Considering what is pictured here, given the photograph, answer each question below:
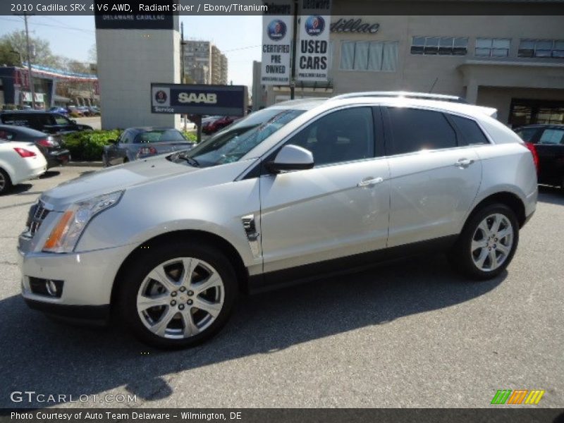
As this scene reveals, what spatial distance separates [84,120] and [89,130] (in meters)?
38.4

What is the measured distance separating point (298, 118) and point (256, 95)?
48.0 metres

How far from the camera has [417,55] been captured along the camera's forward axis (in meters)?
29.2

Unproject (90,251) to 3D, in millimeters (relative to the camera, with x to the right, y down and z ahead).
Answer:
(-1173, 244, 2514)

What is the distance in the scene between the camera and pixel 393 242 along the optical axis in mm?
3525

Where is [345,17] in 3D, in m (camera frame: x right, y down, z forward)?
(4.46, -13.68, 29.00)

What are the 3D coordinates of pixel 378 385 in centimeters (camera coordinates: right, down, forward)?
(59, 107, 252)

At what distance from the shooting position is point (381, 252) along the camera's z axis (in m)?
3.51

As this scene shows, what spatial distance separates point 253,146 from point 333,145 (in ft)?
2.18

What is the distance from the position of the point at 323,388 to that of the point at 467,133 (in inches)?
110

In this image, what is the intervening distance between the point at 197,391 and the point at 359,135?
7.52ft

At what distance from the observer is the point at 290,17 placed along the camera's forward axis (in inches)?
453

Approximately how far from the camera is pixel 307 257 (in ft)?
10.4

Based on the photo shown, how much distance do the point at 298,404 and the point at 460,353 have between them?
126 cm

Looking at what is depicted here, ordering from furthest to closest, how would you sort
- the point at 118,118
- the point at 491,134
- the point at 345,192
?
the point at 118,118
the point at 491,134
the point at 345,192

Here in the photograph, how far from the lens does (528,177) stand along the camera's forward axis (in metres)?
4.17

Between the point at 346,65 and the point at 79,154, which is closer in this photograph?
the point at 79,154

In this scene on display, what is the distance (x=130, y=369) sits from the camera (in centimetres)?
266

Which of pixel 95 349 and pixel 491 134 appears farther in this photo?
pixel 491 134

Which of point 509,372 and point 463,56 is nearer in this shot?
point 509,372

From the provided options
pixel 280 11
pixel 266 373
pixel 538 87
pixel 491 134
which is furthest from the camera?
pixel 538 87

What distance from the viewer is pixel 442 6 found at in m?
28.7

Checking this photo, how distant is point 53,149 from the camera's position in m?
10.8
